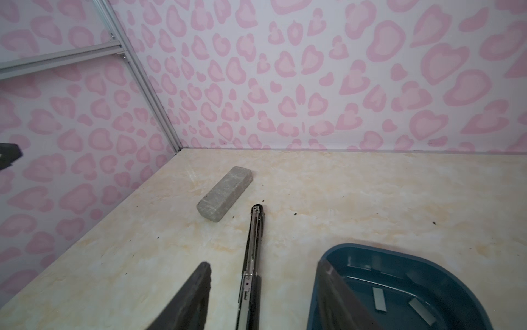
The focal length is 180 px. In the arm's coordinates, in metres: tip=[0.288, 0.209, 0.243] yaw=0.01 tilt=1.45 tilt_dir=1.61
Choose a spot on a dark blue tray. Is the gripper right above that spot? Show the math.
Dark blue tray: at (370, 249)
Spot straight below the gripper: below the picture
Offset right in the picture ≈ 0.115 m
Offset up in the picture ≈ 0.099 m
Picture right, in the arm's axes = (cos(yaw), sin(yaw)) = (cos(0.01), sin(0.01)) = (1.000, 0.010)
Picture up, in the arm's axes = (-sin(yaw), cos(yaw)) = (-0.010, 1.000)
Move = offset right * picture right + offset up * picture up = 0.115 * (1.000, 0.010) + 0.099 * (-0.010, 1.000) = (0.114, 0.100) m
Target = tip + move = (0.288, 0.209) + (0.114, 0.100) = (0.402, 0.309) m
Length of the move = sqrt(0.114^2 + 0.100^2) = 0.152 m
Lined up (within 0.02 m)? 0.152 >= 0.02, so no
